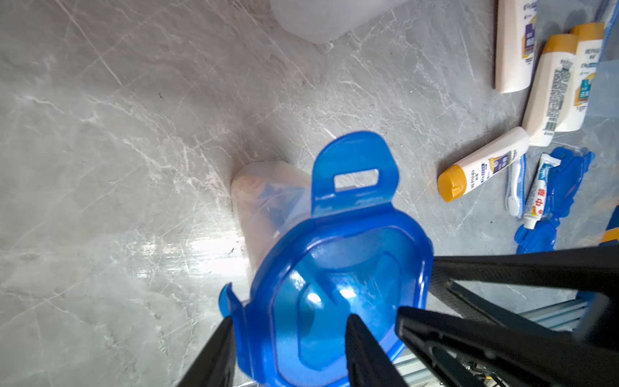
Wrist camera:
Question: For the spot at x=559, y=68 and the spot at x=292, y=288, which is farther from the camera?
Answer: the spot at x=559, y=68

Question: What is the depth value of the spot at x=164, y=311?
Answer: about 215 millimeters

Question: How far is the spot at x=428, y=353 from where the picture was taken?
Answer: about 96 millimeters

Question: Camera-to-spot at x=200, y=372 range?
Answer: about 64 millimeters

